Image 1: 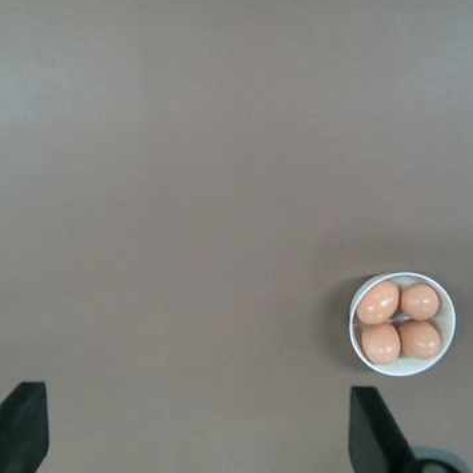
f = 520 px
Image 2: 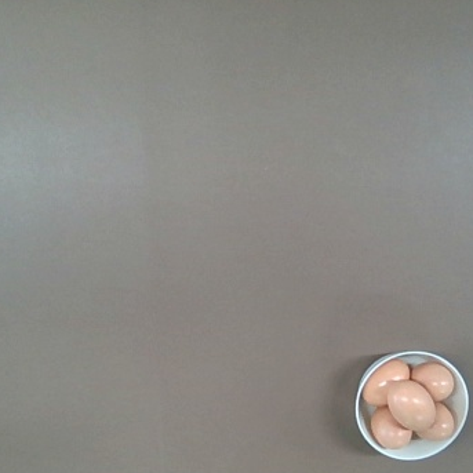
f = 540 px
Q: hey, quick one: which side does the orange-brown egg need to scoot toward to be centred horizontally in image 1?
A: left
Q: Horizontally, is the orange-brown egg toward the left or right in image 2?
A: right
